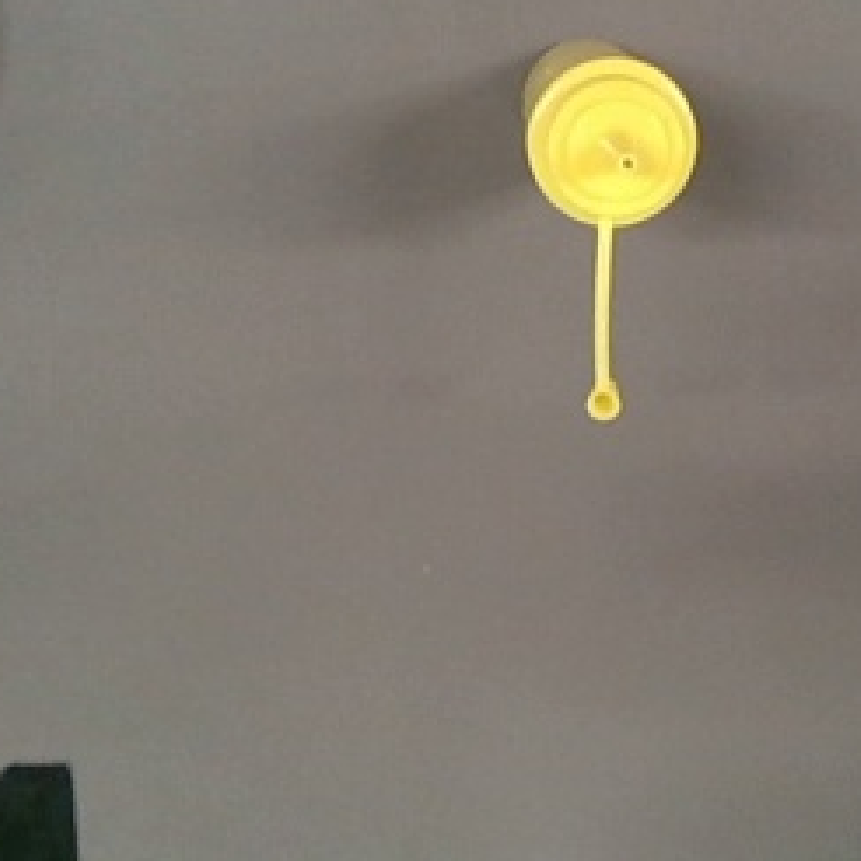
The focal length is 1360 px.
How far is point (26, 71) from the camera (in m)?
0.51
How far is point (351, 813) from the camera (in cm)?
59.1
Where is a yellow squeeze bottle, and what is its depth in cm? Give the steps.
Position in the image: (607, 134)
Endpoints: (610, 43), (610, 421)
Size in the image = 421 − 43 = 378 px
Real size ≈ 11.3 cm
Distance = focal length × real size ÷ size in the image = 1360 × 11.3 ÷ 378 = 40.7 cm
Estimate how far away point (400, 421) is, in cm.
54.7
